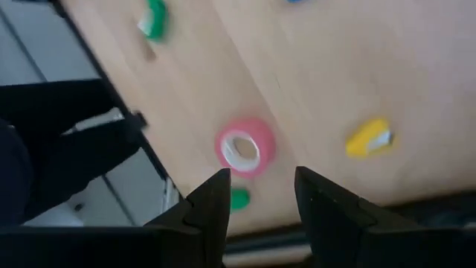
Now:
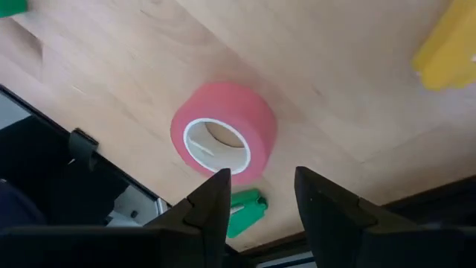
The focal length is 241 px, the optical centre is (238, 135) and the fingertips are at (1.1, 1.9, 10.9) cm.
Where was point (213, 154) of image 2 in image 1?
[234, 155]
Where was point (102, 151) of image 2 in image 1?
[147, 132]
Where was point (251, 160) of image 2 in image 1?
[259, 163]
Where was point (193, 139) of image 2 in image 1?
[228, 144]
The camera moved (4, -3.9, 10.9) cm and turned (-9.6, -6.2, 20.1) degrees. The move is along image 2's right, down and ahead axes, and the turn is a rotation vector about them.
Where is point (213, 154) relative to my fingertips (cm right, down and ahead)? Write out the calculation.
Match in image 1: (234, 155)
Lens distortion: small
Without the rotation = (234, 155) rotated by (9.6, 6.2, -20.1) degrees = (260, 111)
Parallax in x = 260 - 213 = 47 px
Pixels from centre = 260 - 238 = 22 px
Depth = (focal length · move right - pixels from centre · move ahead) / parallax = (241 · 4 - 22 · 10.9) / 47 = (964 - 239.8) / 47 = 724.2 / 47 = 15.4 cm
Right of the camera = (x - centre x) · depth / focal length = (213 - 238) · 15.4 / 241 = -1.6 cm
Down from the camera = (y - centre y) · depth / focal length = (154 - 135) · 15.4 / 241 = 1.2 cm
Offset = (right, down, depth) - fingertips = (-1.6, 1.2, 15.4) - (1.1, 1.9, 10.9) = (-2.7, -0.7, 4.5) cm
Between the fingers? no
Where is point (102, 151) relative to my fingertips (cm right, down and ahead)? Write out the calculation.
Match in image 1: (147, 132)
Lens distortion: small
Without the rotation = (147, 132) rotated by (9.6, 6.2, -20.1) degrees = (172, 119)
Parallax in x = 172 - 102 = 70 px
Pixels from centre = 172 - 238 = -66 px
Depth = (focal length · move right - pixels from centre · move ahead) / parallax = (241 · 4 - (-66) · 10.9) / 70 = (964 - (-719.4)) / 70 = 1683.4 / 70 = 24.0 cm
Right of the camera ≈ -13.7 cm
Down from the camera ≈ 1.6 cm
Offset = (right, down, depth) - fingertips = (-13.7, 1.6, 24.0) - (1.1, 1.9, 10.9) = (-14.8, -0.3, 13.1) cm
Between the fingers? no
